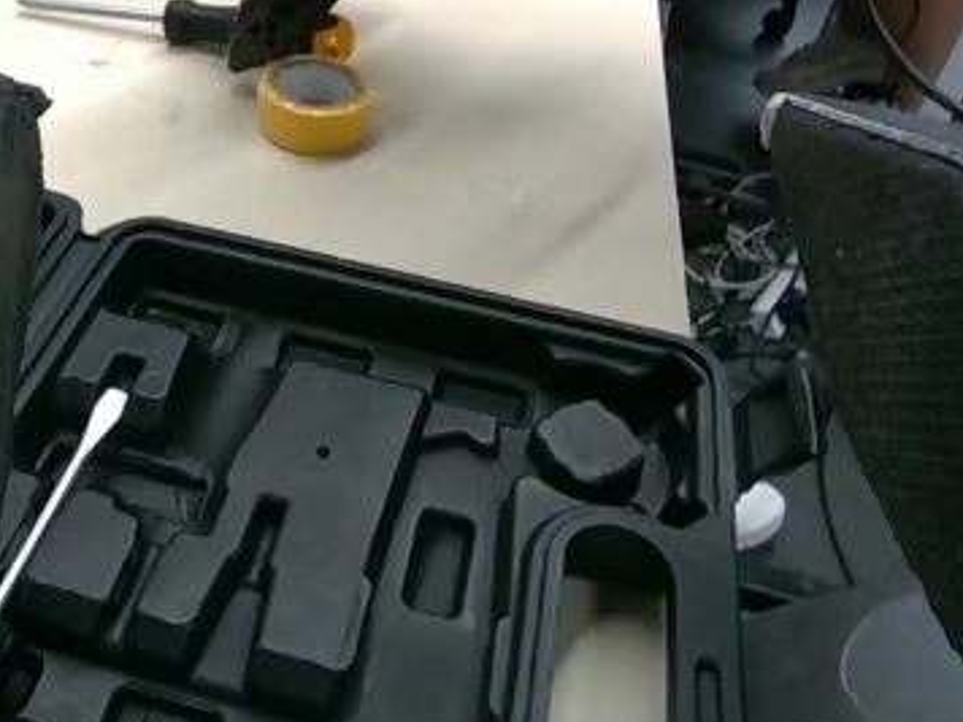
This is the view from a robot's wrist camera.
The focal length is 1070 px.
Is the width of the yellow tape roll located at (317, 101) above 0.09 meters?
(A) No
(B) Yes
(A)

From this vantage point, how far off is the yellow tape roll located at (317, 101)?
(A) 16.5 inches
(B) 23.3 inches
(A)

